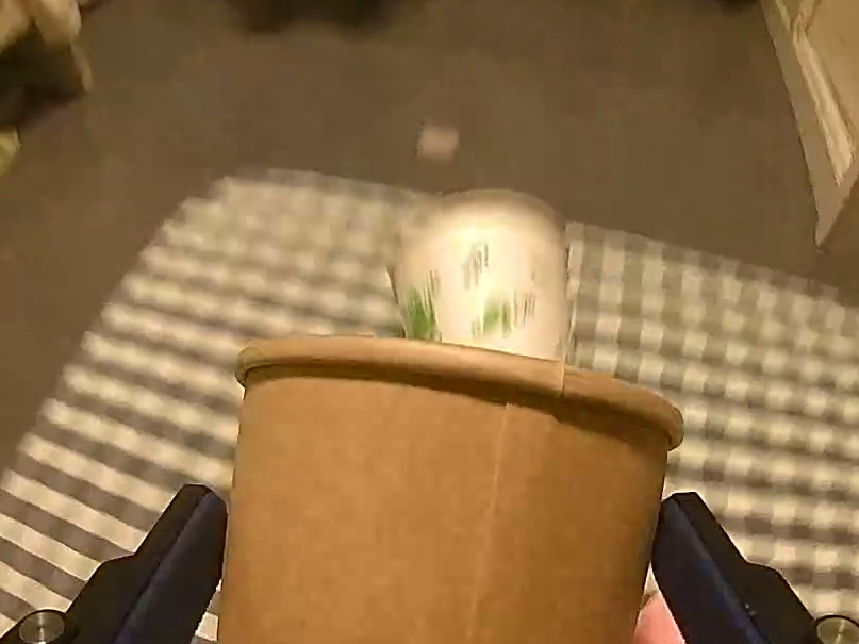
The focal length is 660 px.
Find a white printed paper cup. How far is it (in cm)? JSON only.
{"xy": [485, 283], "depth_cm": 21.5}
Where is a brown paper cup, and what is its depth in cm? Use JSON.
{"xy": [443, 629], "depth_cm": 7.8}
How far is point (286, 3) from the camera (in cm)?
160.0
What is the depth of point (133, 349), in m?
0.267
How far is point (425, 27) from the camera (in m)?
1.511
